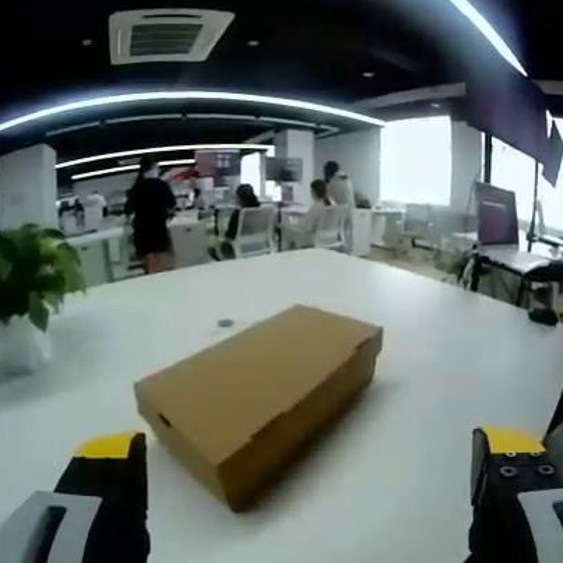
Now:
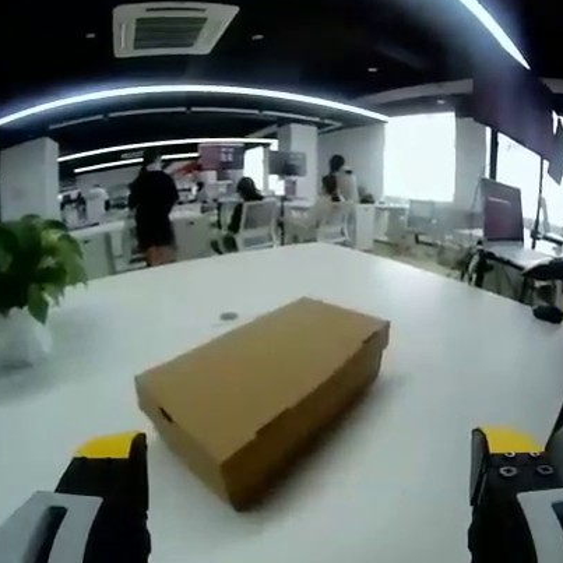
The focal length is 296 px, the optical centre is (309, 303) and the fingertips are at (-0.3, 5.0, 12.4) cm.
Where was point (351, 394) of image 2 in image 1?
[345, 399]
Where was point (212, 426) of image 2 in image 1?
[209, 430]
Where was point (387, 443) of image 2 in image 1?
[381, 446]
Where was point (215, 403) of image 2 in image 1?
[212, 407]
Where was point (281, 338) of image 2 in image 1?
[276, 345]
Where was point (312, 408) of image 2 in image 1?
[307, 411]
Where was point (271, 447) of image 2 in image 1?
[267, 450]
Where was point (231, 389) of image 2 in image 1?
[227, 394]
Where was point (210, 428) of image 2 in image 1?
[207, 431]
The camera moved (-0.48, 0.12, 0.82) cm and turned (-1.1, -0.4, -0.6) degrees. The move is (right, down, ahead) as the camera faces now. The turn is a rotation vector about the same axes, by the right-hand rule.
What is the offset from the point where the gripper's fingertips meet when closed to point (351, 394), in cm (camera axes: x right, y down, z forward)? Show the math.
In image 1: (345, 399)
Lens distortion: small
Without the rotation = (345, 399) rotated by (1.1, 0.4, 0.6) degrees = (346, 393)
Parallax in x = 346 - 351 = -5 px, too small to triangulate
Depth by eye ≈ 36.5 cm
Right of the camera ≈ 5.3 cm
Down from the camera ≈ 11.7 cm
From the fingertips = (right, down, depth) - fingertips = (5.3, 11.7, 36.5) - (-0.3, 5.0, 12.4) = (5.6, 6.7, 24.1) cm
If I closed now, would that point be between the fingertips? no
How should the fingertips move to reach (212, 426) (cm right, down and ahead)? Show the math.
In image 1: (209, 430)
Lens distortion: too large to triangulate
Depth by eye ≈ 22.0 cm
Right of the camera ≈ -8.0 cm
Down from the camera ≈ 10.2 cm
From the fingertips = (right, down, depth) - fingertips = (-8.0, 10.2, 22.0) - (-0.3, 5.0, 12.4) = (-7.7, 5.2, 9.6) cm
If I closed now, would that point be between the fingertips? no
